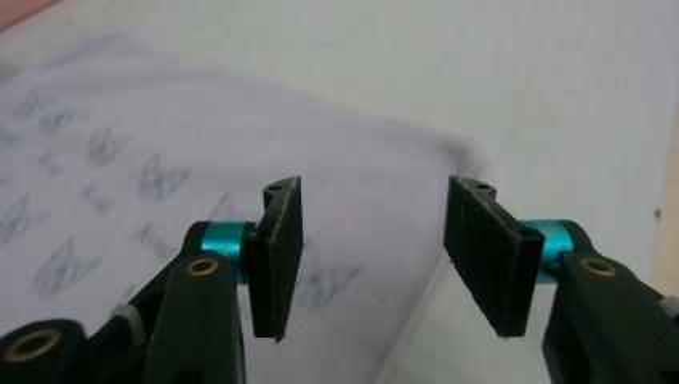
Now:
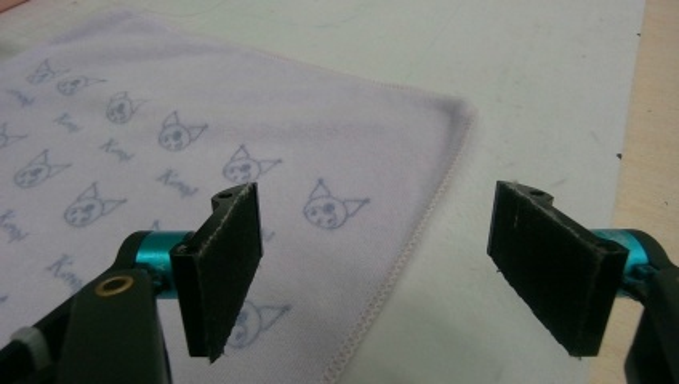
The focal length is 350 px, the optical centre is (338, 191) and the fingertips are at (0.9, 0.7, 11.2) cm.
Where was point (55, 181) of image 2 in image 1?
[32, 235]
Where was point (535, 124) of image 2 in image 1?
[556, 170]
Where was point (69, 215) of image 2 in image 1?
[44, 276]
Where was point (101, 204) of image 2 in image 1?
[76, 263]
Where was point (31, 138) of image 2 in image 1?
[12, 182]
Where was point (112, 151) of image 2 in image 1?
[91, 199]
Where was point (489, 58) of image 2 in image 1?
[504, 84]
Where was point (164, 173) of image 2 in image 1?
[141, 228]
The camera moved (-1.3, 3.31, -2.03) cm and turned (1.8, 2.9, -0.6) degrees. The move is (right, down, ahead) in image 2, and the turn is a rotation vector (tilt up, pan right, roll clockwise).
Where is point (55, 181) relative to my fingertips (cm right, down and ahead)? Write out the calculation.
Match in image 1: (32, 235)
Lens distortion: small
Without the rotation = (32, 235) rotated by (-1.8, -2.9, 0.6) degrees = (-3, 245)
Parallax in y = 245 − 181 = 64 px
Pixels from centre = 245 − 191 = 54 px
Depth = (focal length × move down − pixels from centre × move ahead) / parallax = (350 × 3.31 − 54 × (-2.03)) / 64 = (1158.5 − (-109.62)) / 64 = 1268.12 / 64 = 19.8 cm
Right of the camera ≈ -16.3 cm
Down from the camera ≈ -0.6 cm
Offset = (right, down, depth) − fingertips = (-16.3, -0.6, 19.8) − (0.9, 0.7, 11.2) = (-17.2, -1.3, 8.6) cm
Is that point where the fingertips would close? no
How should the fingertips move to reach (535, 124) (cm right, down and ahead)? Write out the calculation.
Match in image 1: (556, 170)
Lens distortion: small
Without the rotation = (556, 170) rotated by (-1.8, -2.9, 0.6) degrees = (532, 184)
Parallax in y = 184 − 124 = 60 px
Pixels from centre = 184 − 191 = -7 px
Depth = (focal length × move down − pixels from centre × move ahead) / parallax = (350 × 3.31 − (-7) × (-2.03)) / 60 = (1158.5 − 14.21) / 60 = 1144.29 / 60 = 19.1 cm
Right of the camera ≈ 10.8 cm
Down from the camera ≈ -3.8 cm
Offset = (right, down, depth) − fingertips = (10.8, -3.8, 19.1) − (0.9, 0.7, 11.2) = (9.9, -4.5, 7.9) cm
Is that point where the fingertips would close? no
